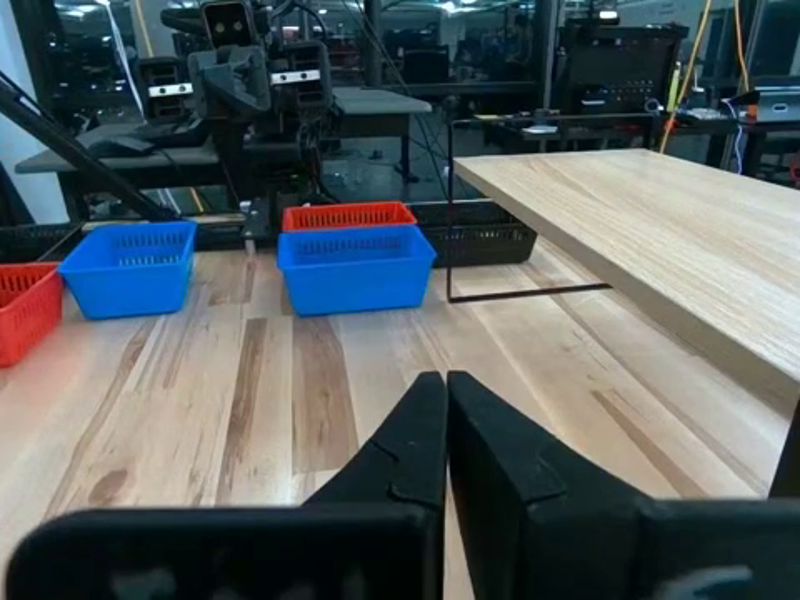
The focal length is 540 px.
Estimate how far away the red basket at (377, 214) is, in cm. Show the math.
True size: about 15.8 cm
Edge pixels: (283, 220), (411, 212)
Apparent size = sqrt((411 - 283)^2 + (220 - 212)^2) = 128 px
Distance from the camera = focal length * true size / apparent size = 540 * 15.8 / 128 = 66.7 cm
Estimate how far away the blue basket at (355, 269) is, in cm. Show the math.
True size: about 14.3 cm
Edge pixels: (284, 275), (431, 265)
Apparent size = sqrt((431 - 284)^2 + (275 - 265)^2) = 147 px
Distance from the camera = focal length * true size / apparent size = 540 * 14.3 / 147 = 52.5 cm
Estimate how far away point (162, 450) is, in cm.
36.1
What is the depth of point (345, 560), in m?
0.035
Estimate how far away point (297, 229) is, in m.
0.676
